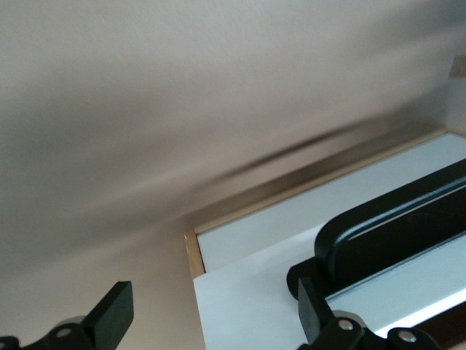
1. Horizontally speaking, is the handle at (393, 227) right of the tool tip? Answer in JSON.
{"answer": true}
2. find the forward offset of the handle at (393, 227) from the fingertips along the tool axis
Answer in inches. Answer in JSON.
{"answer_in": 0.5}
